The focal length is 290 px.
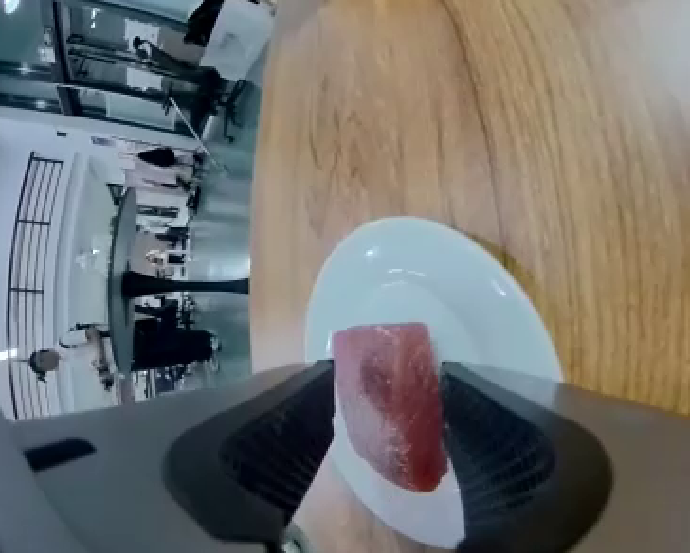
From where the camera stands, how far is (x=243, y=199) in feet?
7.584

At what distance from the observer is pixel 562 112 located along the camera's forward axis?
0.232ft

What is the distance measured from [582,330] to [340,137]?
178 mm

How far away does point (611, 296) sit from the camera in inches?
2.55

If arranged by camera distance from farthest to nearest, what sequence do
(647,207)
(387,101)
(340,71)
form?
(340,71), (387,101), (647,207)

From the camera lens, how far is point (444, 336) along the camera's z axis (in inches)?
4.34

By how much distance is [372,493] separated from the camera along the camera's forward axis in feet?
0.472

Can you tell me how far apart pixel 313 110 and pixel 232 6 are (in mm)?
2971

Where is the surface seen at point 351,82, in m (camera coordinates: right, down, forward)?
(0.002, -0.134, 0.173)

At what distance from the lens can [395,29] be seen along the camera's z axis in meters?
0.136

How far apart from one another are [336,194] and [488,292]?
0.409ft

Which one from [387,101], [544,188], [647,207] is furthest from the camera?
[387,101]

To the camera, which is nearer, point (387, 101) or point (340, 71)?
point (387, 101)

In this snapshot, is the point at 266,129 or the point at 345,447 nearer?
the point at 345,447

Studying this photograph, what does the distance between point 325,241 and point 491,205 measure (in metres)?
0.123

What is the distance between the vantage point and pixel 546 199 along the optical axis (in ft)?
0.261

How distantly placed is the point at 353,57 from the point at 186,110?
3.331m

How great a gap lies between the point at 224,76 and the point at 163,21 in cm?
118.0

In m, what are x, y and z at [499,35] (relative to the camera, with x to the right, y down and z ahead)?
(0.063, -0.101, 0.084)

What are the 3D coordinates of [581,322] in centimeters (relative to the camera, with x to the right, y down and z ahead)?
(7.2, 1.7, 7.3)

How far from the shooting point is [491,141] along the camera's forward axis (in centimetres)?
9.5

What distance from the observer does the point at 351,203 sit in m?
0.172

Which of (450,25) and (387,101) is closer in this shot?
(450,25)
